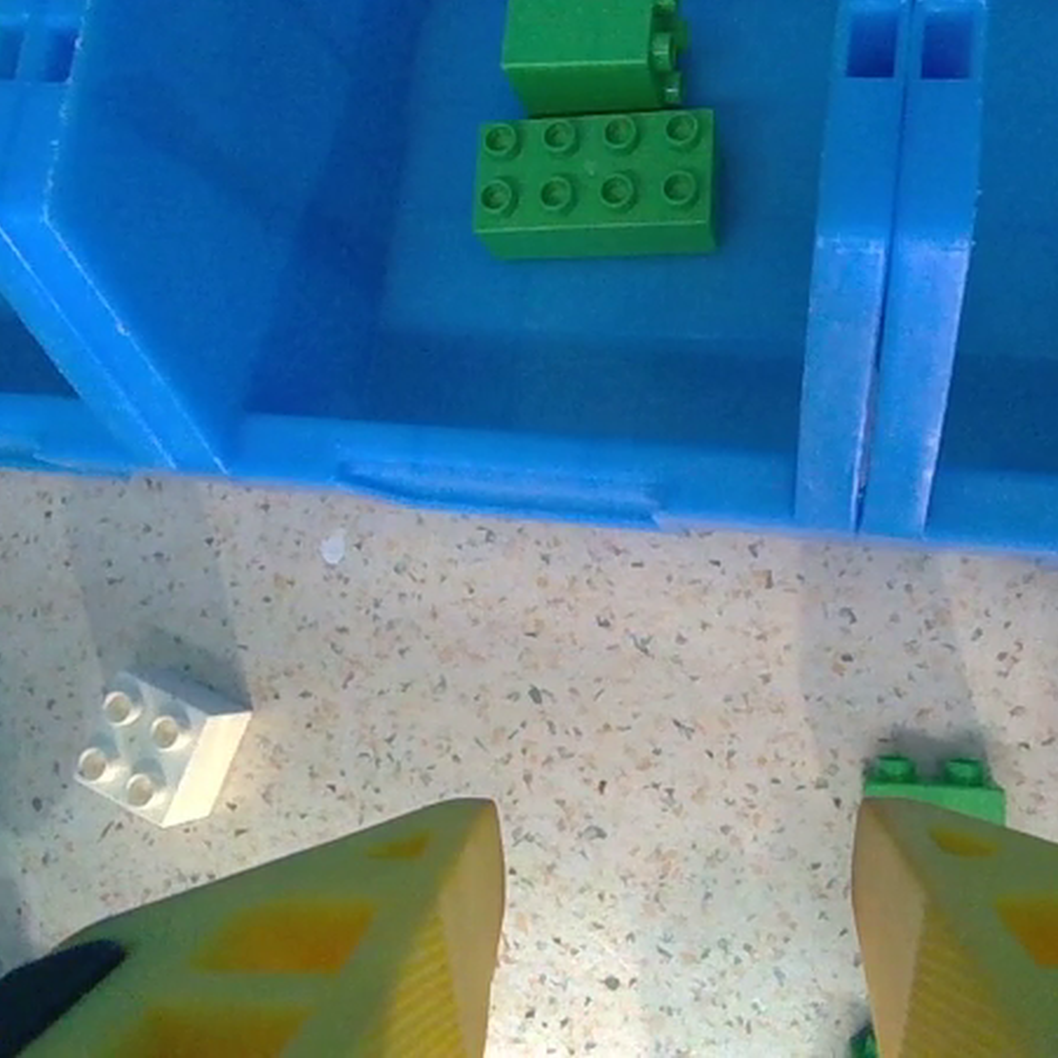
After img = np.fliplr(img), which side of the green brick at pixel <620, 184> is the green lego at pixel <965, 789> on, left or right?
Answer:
left
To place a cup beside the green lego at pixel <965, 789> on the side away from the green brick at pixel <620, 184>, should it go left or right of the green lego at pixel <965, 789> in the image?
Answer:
right
